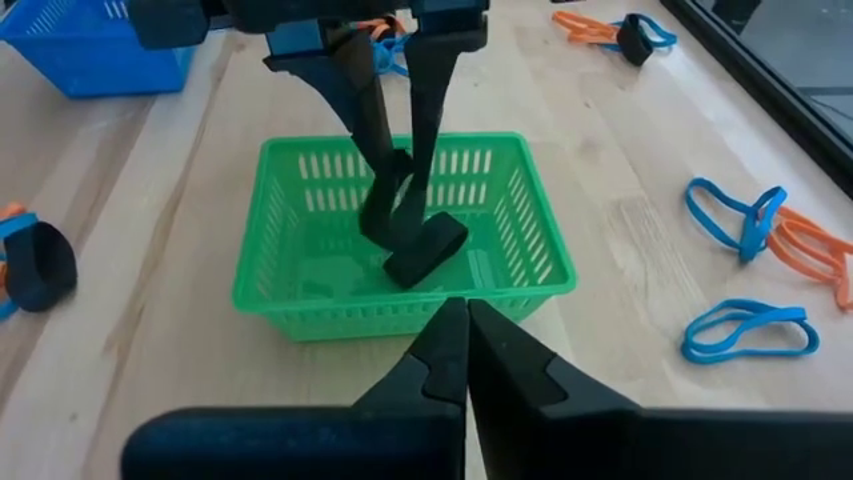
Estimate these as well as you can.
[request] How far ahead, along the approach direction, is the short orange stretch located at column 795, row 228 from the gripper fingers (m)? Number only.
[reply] 0.184
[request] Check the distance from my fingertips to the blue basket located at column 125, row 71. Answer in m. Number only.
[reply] 0.365
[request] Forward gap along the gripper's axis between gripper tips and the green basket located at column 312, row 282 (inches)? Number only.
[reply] 5.2
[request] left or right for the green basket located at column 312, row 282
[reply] left
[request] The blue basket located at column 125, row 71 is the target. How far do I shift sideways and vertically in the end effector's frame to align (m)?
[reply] left 0.248, up 0.063
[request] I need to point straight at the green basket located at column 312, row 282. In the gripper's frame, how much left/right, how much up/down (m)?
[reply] left 0.079, down 0.054
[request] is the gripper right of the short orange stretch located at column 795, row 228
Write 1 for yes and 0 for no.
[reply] 0
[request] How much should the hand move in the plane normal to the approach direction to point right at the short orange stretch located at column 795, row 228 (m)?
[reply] right 0.241, down 0.039
